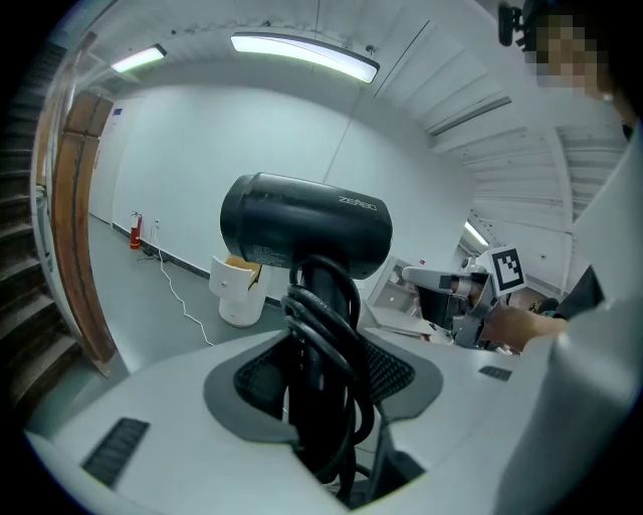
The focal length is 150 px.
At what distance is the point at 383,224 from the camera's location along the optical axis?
115 mm

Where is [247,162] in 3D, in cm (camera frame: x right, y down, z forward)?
(-71.0, -92.2, 124.2)

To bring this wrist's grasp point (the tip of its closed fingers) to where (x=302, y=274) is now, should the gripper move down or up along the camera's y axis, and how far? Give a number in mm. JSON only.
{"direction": "up", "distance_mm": 41}

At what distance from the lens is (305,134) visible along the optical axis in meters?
1.212

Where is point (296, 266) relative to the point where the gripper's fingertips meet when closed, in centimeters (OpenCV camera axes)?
(-2.6, -4.7, 0.3)

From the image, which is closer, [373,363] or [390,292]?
[373,363]

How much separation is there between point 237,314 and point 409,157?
226.1cm

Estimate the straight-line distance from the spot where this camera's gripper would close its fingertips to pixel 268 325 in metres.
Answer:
1.471

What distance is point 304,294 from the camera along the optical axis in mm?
99

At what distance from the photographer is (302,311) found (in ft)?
0.317

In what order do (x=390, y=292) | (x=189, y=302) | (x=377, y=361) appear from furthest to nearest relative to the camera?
1. (x=390, y=292)
2. (x=189, y=302)
3. (x=377, y=361)

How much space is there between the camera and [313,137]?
4.023ft

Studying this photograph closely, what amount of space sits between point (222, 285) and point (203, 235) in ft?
3.419

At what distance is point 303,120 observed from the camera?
116.6 centimetres

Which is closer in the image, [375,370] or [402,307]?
[375,370]

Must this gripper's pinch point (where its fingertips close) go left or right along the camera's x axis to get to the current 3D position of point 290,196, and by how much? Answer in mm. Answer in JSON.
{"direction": "left", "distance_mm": 31}

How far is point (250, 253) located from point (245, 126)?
5.863 ft

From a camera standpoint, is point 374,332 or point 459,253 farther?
point 459,253

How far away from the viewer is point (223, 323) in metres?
1.123

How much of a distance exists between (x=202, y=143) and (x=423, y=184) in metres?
2.440

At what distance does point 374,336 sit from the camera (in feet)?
0.302

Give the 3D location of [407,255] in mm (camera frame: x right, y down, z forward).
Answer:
(1003, -20, 1625)

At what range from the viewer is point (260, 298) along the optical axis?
3.930 ft

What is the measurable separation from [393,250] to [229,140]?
82.16 inches

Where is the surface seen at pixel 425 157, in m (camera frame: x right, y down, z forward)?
(1.181, -1.137, 1.331)

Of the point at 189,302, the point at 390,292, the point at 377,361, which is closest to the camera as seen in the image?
the point at 377,361

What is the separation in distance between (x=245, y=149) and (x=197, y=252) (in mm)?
1226
